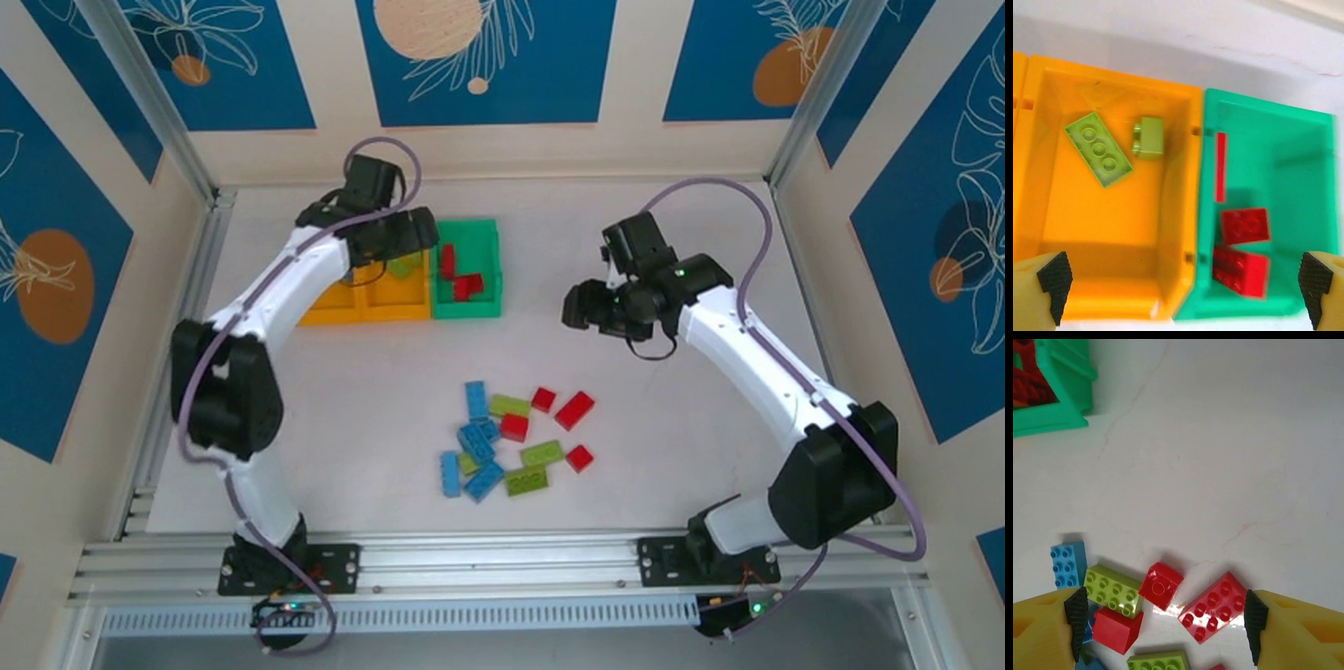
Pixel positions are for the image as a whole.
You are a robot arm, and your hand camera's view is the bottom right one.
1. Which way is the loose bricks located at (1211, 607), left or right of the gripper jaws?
right
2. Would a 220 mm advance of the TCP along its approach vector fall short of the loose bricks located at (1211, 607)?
no
